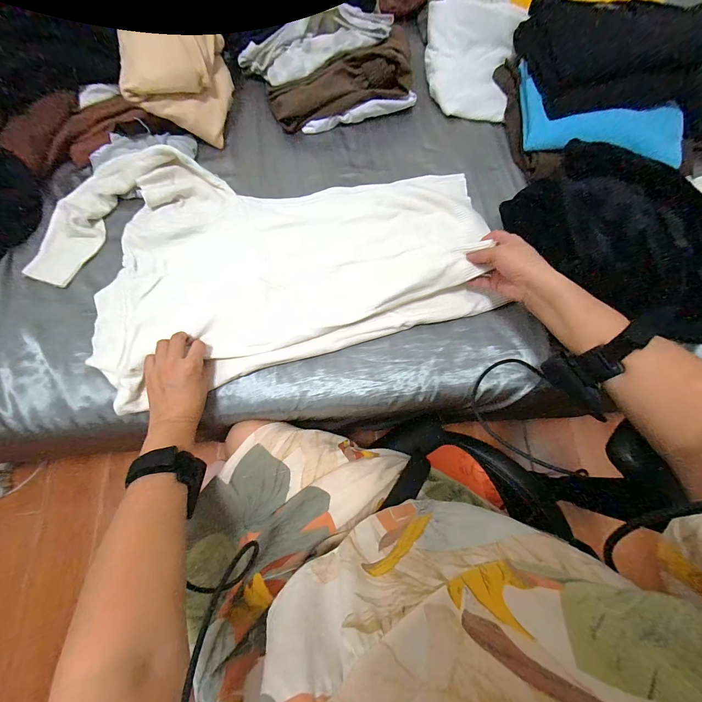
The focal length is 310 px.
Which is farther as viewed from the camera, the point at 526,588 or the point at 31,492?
the point at 31,492

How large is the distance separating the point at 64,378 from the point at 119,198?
32.1 centimetres

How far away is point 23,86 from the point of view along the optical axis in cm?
53.6

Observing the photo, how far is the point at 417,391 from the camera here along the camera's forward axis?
464mm

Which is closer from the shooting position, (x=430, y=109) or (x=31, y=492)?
(x=430, y=109)

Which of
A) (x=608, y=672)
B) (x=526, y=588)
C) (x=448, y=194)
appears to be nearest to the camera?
(x=608, y=672)

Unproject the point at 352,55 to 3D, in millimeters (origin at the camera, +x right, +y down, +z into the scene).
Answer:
(3, -559, 592)

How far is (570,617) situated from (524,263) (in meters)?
0.350

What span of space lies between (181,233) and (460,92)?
2.035ft

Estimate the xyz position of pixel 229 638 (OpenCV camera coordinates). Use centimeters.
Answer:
(-13.4, 31.8, 34.6)

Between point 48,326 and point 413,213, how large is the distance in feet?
1.996

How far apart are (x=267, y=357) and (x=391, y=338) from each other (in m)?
0.189

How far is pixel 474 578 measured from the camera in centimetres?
21.8

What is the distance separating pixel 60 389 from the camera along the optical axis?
0.439m

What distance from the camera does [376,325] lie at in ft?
1.553

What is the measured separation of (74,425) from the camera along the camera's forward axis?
1.470 feet

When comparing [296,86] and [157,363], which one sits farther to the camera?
[296,86]

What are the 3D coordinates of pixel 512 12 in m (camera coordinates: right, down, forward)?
(0.325, -0.680, 0.628)

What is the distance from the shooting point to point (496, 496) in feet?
1.650

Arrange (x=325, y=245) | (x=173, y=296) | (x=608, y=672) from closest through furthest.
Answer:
(x=608, y=672) → (x=173, y=296) → (x=325, y=245)

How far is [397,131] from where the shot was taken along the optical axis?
0.643 m

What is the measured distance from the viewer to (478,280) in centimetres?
47.3

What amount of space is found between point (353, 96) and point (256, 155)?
0.225 meters
